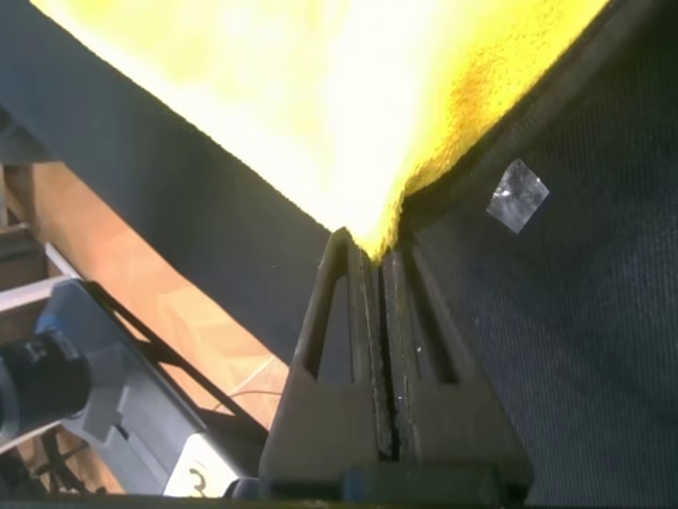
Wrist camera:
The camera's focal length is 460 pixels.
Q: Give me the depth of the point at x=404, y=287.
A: 11.2 centimeters from the camera.
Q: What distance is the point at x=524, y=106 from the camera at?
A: Estimated at 18.7 centimeters.
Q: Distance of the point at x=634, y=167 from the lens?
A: Depth: 17.1 centimeters.
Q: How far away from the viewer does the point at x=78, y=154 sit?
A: The depth is 41.5 centimeters.
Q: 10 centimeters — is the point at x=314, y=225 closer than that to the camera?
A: No
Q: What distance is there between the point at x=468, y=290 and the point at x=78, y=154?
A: I get 37.3 centimeters.
